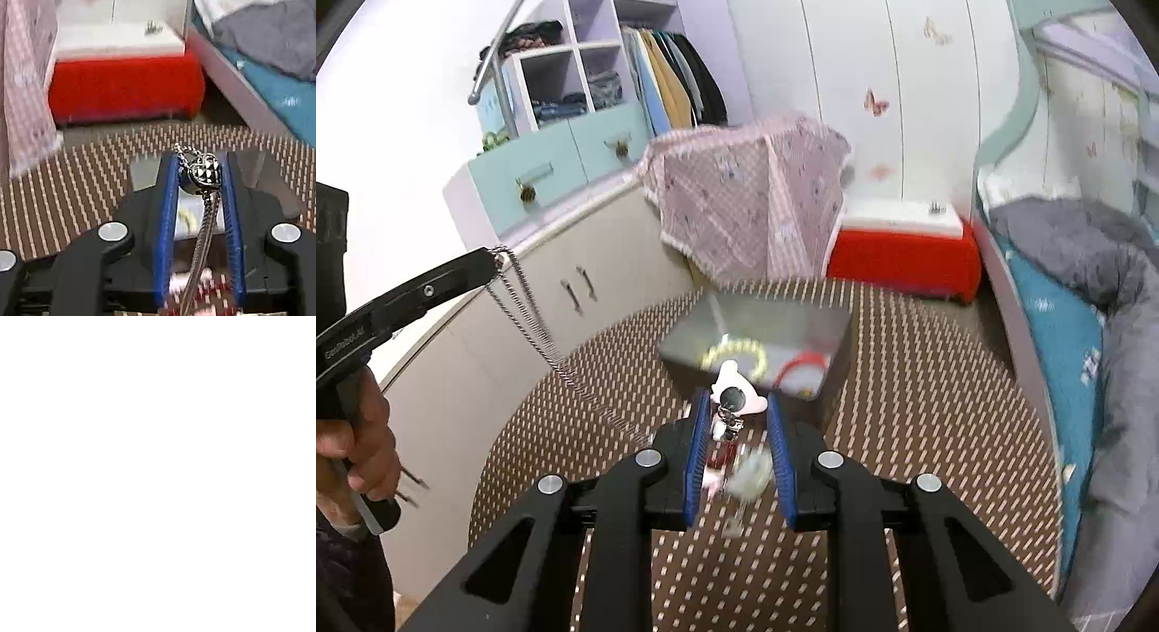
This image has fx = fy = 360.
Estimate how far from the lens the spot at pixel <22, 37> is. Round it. 86 cm.
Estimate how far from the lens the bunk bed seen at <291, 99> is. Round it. 115 cm.
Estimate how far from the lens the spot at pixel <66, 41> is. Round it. 146 cm.
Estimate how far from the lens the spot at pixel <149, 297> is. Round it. 7 cm.
